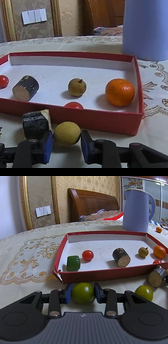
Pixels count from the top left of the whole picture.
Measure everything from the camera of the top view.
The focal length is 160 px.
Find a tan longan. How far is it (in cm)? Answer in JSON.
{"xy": [66, 133], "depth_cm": 13.9}
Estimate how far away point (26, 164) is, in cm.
6.8
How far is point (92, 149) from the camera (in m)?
0.098
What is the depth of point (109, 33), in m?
1.054
